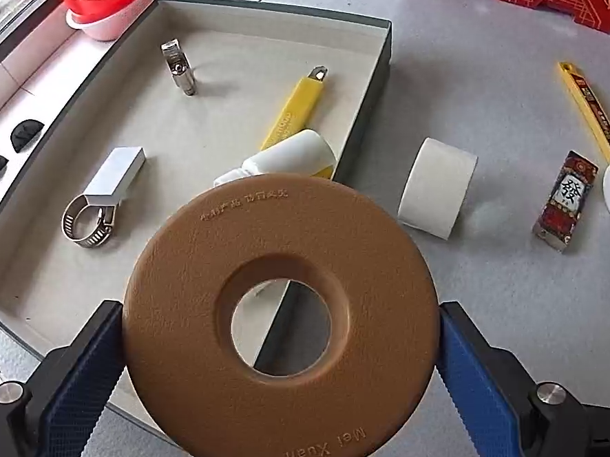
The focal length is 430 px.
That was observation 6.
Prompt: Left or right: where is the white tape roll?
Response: right

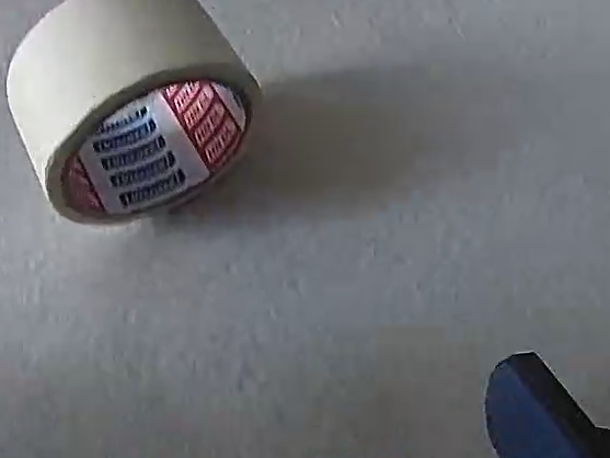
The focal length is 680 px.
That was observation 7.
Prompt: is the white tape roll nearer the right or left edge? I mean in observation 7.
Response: left

